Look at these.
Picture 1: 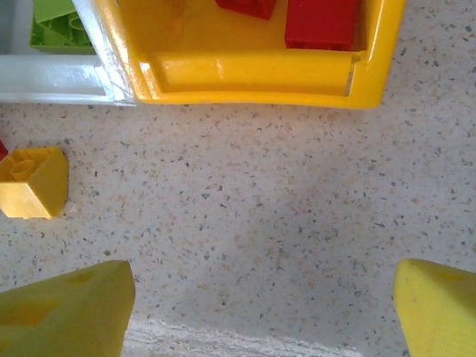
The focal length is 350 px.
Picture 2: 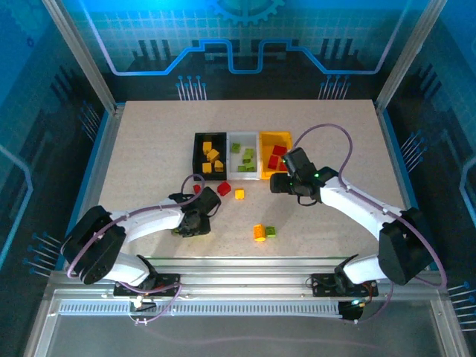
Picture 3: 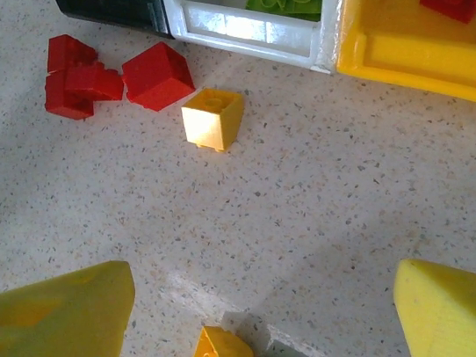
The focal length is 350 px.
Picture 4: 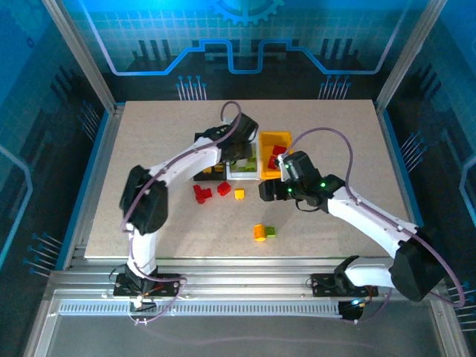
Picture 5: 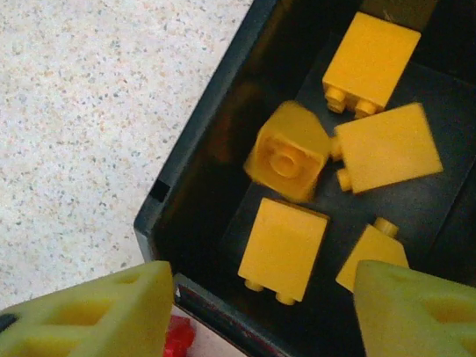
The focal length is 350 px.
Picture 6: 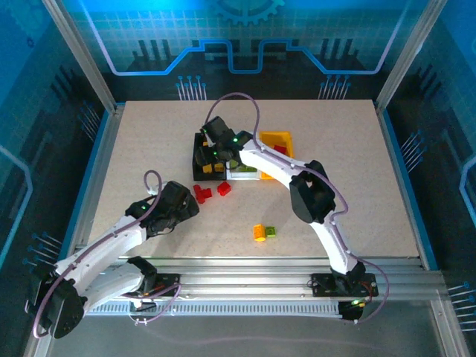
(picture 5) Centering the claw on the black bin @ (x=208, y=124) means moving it 2.0 cm left and 2.4 cm up.
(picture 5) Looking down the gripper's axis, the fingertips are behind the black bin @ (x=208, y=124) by 5.1 cm.
